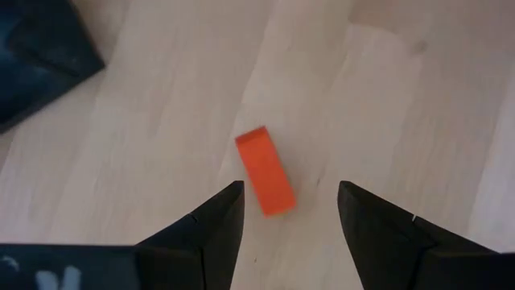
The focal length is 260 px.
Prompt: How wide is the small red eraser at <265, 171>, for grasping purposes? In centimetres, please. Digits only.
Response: 2.1

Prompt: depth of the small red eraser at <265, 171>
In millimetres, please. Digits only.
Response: 148

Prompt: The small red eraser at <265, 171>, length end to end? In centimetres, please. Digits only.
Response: 5.1

